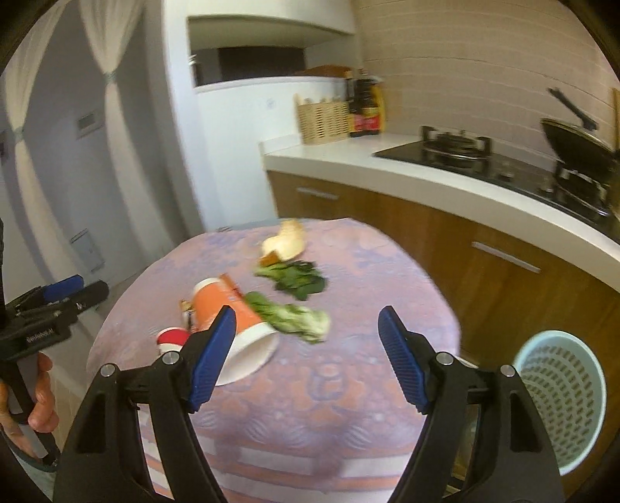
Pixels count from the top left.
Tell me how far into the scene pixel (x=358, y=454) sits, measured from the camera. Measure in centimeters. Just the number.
15.4
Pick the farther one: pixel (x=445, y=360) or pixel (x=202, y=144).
pixel (x=202, y=144)
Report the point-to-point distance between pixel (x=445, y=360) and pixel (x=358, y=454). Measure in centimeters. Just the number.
16.7
